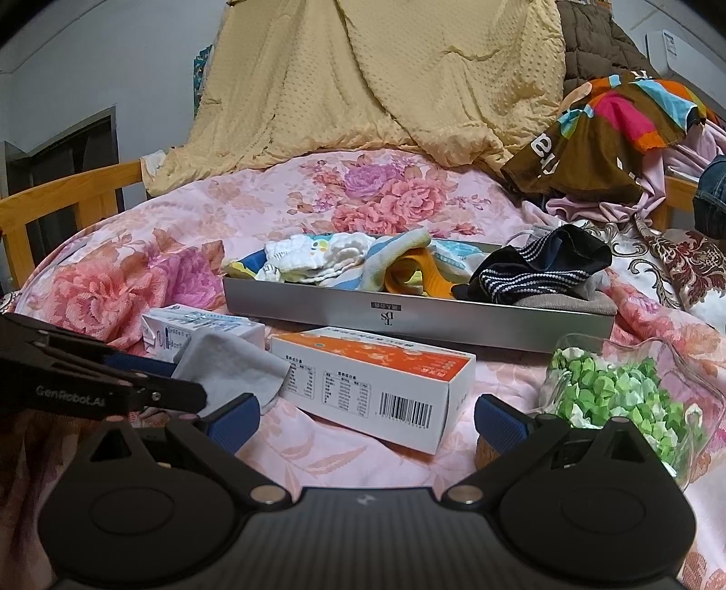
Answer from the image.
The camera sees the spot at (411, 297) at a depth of 0.25 meters.
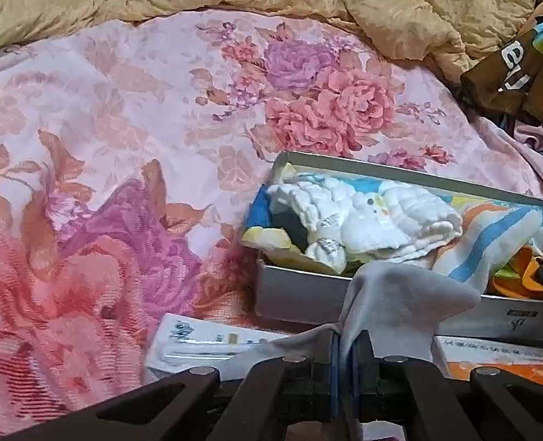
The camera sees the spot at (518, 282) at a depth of 0.27 meters.
